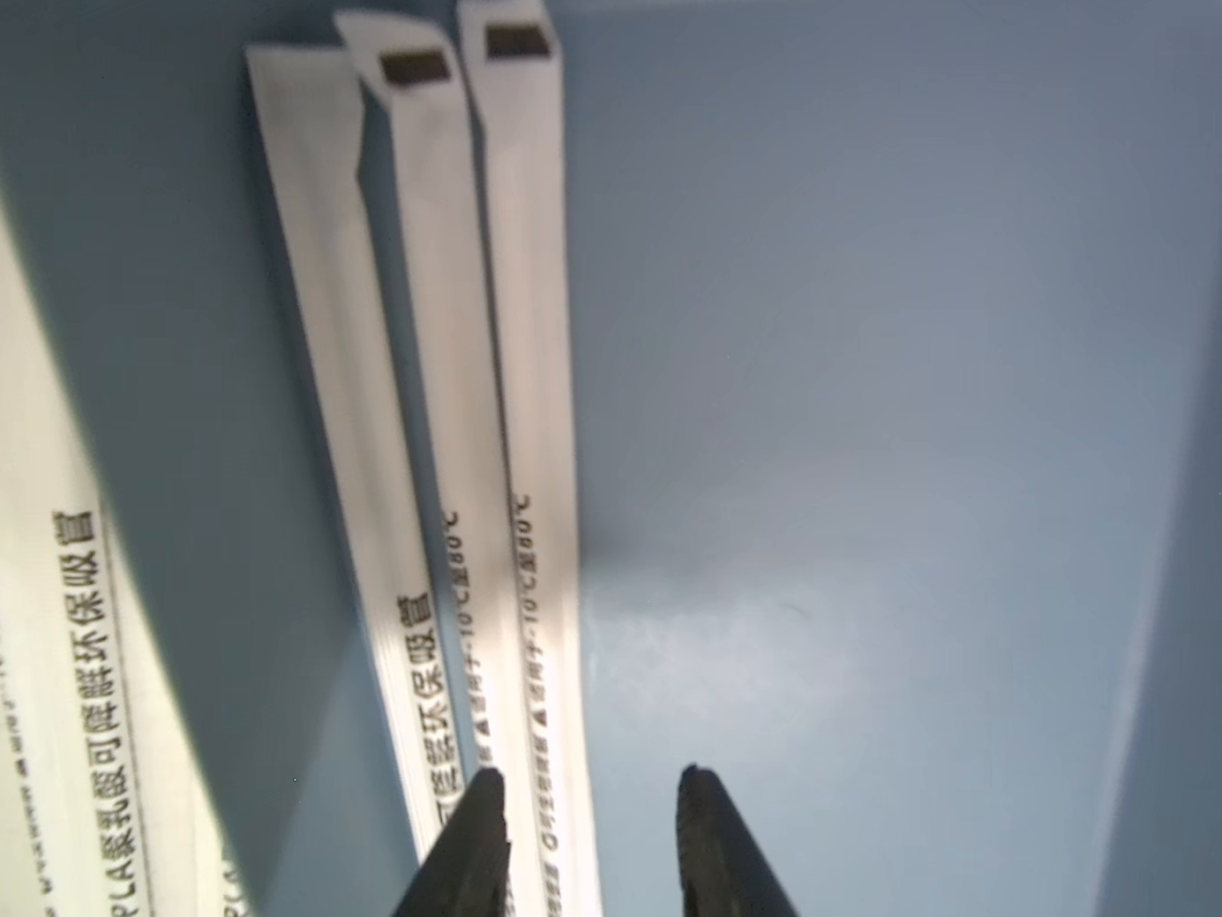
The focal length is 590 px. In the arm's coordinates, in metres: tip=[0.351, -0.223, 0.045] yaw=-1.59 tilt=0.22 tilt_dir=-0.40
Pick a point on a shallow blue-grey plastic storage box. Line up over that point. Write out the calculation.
Shallow blue-grey plastic storage box: pixel (1020, 222)
Spot straight below the gripper: (597, 675)
Gap right in the picture ~ 0.075 m
Gap up in the picture ~ 0.084 m
Picture right, in the arm's axes = (cos(yaw), sin(yaw)) = (cos(-1.59), sin(-1.59)) = (-0.019, -1.000)
Picture up, in the arm's axes = (-sin(yaw), cos(yaw)) = (1.000, -0.019)
Move = gap right * picture right + gap up * picture up = 0.075 * (-0.019, -1.000) + 0.084 * (1.000, -0.019) = (0.083, -0.077) m
New position = tip + move = (0.351, -0.223) + (0.083, -0.077) = (0.434, -0.300) m
Length of the move = sqrt(0.083**2 + (-0.077)**2) = 0.113 m
Already lined up (within 0.02 m)? 0.113 >= 0.02, so no
